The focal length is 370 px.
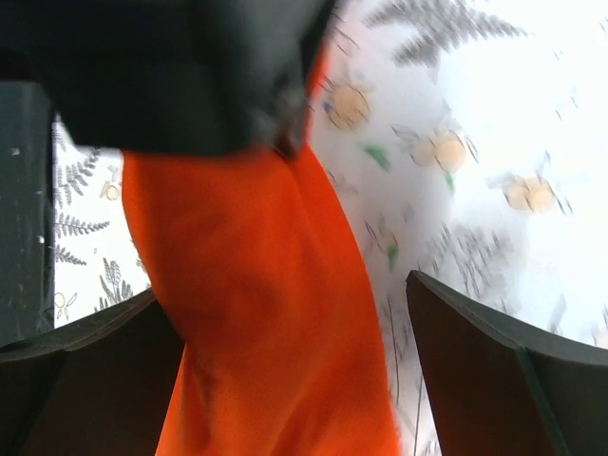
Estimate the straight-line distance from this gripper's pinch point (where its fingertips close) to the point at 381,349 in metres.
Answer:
0.043

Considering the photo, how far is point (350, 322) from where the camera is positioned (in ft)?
0.454

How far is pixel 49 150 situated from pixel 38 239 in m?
0.051

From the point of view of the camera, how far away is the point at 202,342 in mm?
107

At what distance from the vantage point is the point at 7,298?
0.222m

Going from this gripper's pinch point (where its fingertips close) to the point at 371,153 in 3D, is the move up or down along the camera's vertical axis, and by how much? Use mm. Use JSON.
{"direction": "up", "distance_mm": 51}

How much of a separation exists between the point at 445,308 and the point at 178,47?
0.103 metres

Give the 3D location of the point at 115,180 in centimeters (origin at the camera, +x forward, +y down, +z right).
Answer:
(19.0, -2.6, -9.7)

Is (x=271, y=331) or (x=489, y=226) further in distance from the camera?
(x=489, y=226)

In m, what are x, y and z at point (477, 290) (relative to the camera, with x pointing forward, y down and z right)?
(0.147, 0.023, 0.069)

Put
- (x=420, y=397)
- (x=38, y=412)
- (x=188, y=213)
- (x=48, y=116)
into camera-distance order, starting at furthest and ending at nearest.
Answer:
(x=48, y=116), (x=420, y=397), (x=188, y=213), (x=38, y=412)

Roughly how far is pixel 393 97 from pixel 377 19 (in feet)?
0.102

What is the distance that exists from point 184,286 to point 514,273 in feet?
0.397

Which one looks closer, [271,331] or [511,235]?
[271,331]

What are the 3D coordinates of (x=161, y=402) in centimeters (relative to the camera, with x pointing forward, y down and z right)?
(11.5, 5.3, -4.4)

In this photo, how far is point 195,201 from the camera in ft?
0.313

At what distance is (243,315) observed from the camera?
0.355ft

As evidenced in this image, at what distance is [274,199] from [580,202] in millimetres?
112

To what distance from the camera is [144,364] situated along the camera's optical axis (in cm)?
10.2

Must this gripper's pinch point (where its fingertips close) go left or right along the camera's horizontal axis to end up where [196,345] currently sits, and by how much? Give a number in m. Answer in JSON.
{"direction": "left", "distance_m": 0.030}

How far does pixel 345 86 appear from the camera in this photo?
0.153m

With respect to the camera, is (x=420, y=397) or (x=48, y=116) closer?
(x=420, y=397)

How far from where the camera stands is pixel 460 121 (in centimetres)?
14.2

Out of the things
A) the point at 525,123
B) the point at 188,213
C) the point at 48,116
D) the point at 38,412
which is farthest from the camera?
the point at 48,116

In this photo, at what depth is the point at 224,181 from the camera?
9.8 cm

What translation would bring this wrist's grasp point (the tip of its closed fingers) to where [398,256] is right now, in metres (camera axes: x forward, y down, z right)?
(0.005, -0.009, 0.040)

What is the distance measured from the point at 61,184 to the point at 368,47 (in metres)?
0.171
